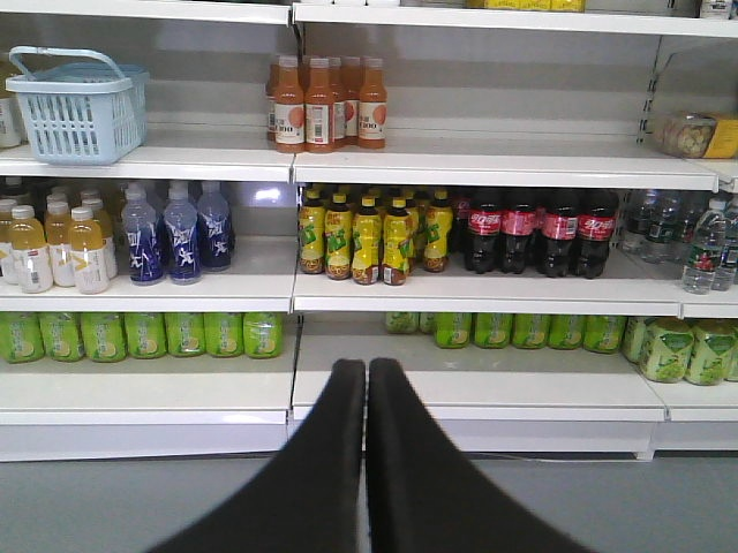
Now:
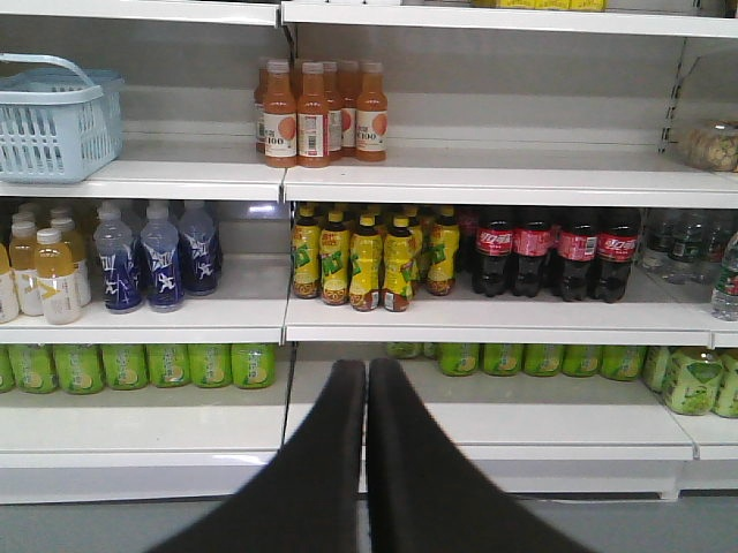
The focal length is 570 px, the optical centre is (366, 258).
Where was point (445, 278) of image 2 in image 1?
[439, 255]
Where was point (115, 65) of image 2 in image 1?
[138, 60]
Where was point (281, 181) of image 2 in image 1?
[291, 164]
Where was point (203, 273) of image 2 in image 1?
[218, 250]
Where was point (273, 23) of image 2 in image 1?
[285, 22]
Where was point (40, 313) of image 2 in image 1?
[72, 284]
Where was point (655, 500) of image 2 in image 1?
[631, 460]
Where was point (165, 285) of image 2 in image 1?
[185, 259]
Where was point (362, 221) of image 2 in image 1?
[364, 202]
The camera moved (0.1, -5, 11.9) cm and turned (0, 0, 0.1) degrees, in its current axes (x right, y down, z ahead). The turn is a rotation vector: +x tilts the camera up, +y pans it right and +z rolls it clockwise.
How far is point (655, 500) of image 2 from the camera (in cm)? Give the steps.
Match in image 1: (631, 460)
Lens distortion: small
Corrected for the turn = (631, 460) rotated by (0, 0, -0.1) degrees = (631, 460)
Disparity in y = 460 - 500 = -40 px
Pixels from centre = 460 - 258 = 202 px
Depth = (focal length · move down - pixels from centre · move ahead) / disparity = (570 · (-5) - 202 · 11.9) / (-40) = (-2850 - 2403.8) / (-40) = -5253.8 / (-40) = 131.3 cm
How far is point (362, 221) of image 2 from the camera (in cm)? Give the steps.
Match in image 1: (364, 202)
Lens distortion: small
Corrected for the turn = (364, 202) rotated by (0, 0, -0.1) degrees = (364, 202)
Disparity in y = 202 - 221 = -19 px
Pixels from centre = 202 - 258 = -56 px
Depth = (focal length · move down - pixels from centre · move ahead) / disparity = (570 · (-5) - (-56) · 11.9) / (-19) = (-2850 - (-666.4)) / (-19) = -2183.6 / (-19) = 114.9 cm
